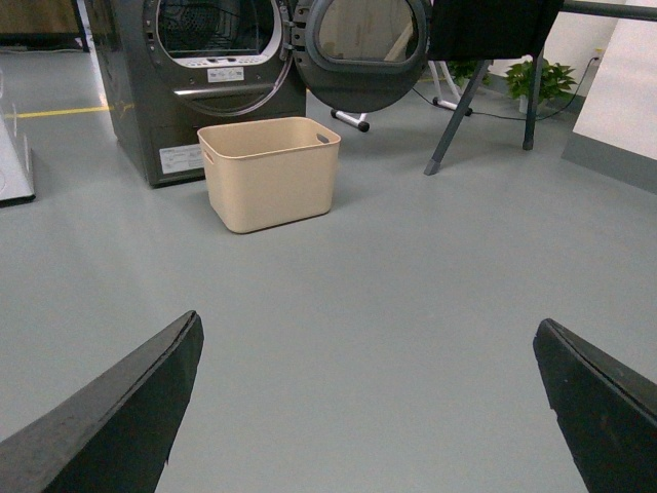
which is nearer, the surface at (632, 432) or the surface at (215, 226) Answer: The surface at (632, 432)
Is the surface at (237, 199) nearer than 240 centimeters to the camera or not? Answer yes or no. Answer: Yes
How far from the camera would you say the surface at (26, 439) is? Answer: 6 centimeters
